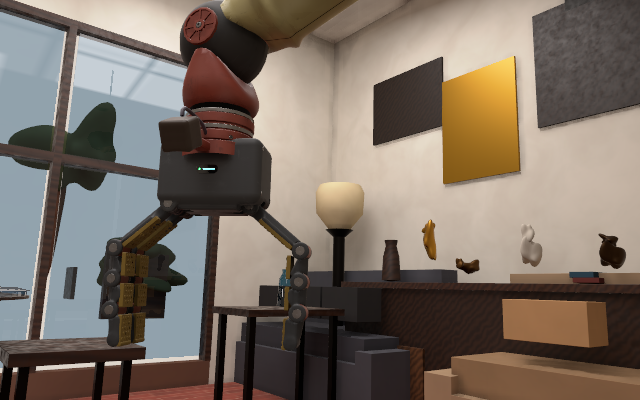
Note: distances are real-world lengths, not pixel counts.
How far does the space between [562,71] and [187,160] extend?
10.977ft

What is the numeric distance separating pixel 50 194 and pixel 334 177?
2519mm

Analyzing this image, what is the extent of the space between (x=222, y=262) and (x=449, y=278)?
182.9 cm

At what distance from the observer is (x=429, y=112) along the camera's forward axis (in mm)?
4054

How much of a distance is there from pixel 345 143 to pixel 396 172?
2.577 ft

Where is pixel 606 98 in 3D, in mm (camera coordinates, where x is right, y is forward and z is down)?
(1710, 2977, -606)

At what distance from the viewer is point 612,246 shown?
96.42 inches

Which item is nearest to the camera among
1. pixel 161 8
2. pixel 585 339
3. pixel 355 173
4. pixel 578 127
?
pixel 585 339

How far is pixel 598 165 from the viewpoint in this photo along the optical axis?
298.2 centimetres

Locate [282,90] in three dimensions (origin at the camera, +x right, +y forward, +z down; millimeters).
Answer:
(-356, 4734, -1039)

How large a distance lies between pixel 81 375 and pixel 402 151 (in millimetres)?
2954

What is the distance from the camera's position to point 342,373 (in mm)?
3070

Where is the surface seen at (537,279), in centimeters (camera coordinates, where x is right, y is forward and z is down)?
(120.5, 276.2, 44.0)

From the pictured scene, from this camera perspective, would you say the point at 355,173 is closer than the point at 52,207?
No

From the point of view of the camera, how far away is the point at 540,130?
3301mm

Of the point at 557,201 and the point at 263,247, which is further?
the point at 263,247

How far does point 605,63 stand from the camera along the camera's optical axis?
3.009 metres

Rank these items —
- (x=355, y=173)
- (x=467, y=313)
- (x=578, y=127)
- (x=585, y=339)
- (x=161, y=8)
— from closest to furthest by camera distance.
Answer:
(x=585, y=339) < (x=467, y=313) < (x=578, y=127) < (x=161, y=8) < (x=355, y=173)

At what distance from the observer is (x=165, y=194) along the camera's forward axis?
0.427 metres

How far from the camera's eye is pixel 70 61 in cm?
357.5

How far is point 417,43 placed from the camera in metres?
4.290

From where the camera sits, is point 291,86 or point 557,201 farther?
point 291,86

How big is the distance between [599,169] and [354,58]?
8.745 ft
